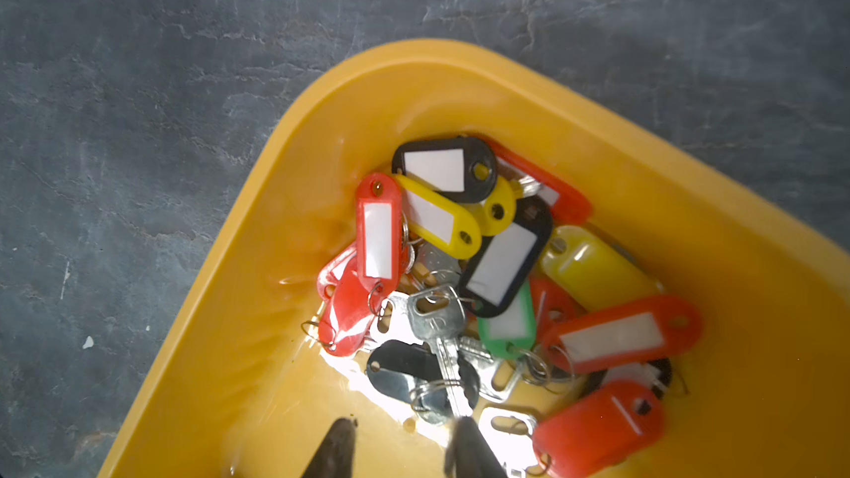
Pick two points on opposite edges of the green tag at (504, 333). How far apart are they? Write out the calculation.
Physical size: about 2.3 cm
Edges: (486, 347), (533, 311)
Apparent size = sqrt((533 - 486)^2 + (347 - 311)^2) = 59 px
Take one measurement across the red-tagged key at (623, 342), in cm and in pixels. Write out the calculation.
Physical size: about 1.9 cm
Edges: (615, 307), (629, 363)
Apparent size = sqrt((629 - 615)^2 + (363 - 307)^2) = 58 px
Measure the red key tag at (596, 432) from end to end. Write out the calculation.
Physical size: about 4.5 cm
Edges: (548, 461), (656, 398)
Apparent size = sqrt((656 - 548)^2 + (461 - 398)^2) = 125 px
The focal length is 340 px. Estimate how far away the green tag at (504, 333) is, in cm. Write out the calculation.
Depth = focal length * physical size / apparent size = 340 * 2.3 / 59 = 13.3 cm
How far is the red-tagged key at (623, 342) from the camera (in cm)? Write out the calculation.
Depth = focal length * physical size / apparent size = 340 * 1.9 / 58 = 11.1 cm
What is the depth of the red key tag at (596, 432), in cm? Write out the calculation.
Depth = focal length * physical size / apparent size = 340 * 4.5 / 125 = 12.2 cm
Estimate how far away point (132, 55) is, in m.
0.21
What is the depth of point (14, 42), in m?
0.24
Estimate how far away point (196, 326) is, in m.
0.11
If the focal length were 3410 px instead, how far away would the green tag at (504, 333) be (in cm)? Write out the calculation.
Depth = focal length * physical size / apparent size = 3410 * 2.3 / 59 = 132.9 cm
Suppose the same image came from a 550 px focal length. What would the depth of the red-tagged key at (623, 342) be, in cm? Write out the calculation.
Depth = focal length * physical size / apparent size = 550 * 1.9 / 58 = 18.0 cm
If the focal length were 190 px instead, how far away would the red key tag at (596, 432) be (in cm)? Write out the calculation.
Depth = focal length * physical size / apparent size = 190 * 4.5 / 125 = 6.8 cm
